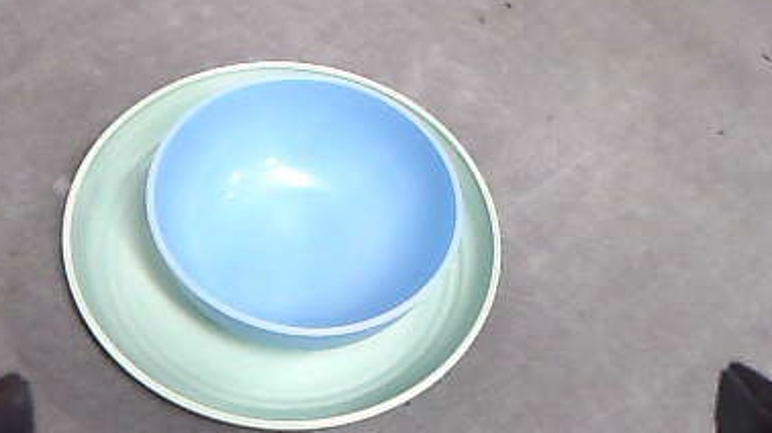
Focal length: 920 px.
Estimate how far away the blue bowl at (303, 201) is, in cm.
43.8
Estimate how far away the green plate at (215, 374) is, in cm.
42.7
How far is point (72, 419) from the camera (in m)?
0.386
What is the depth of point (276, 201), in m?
0.458
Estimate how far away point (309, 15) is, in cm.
54.9
